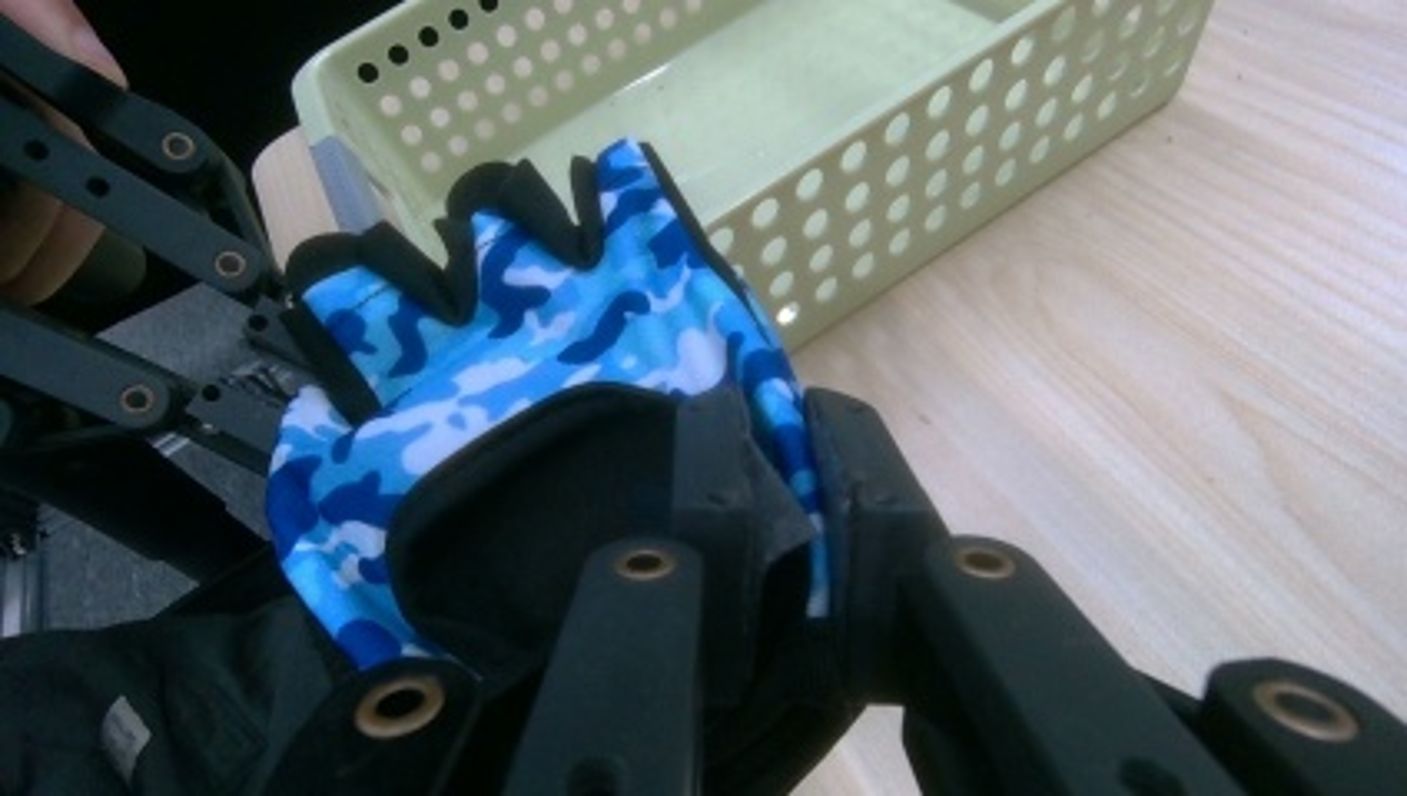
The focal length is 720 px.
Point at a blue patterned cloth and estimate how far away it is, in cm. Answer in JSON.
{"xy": [642, 323], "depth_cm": 10.0}
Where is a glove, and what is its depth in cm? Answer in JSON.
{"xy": [582, 323], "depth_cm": 10.2}
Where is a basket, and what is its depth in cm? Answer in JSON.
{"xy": [851, 124], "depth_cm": 18.9}
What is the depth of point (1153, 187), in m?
0.251
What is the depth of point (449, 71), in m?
0.320
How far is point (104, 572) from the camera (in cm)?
113.4
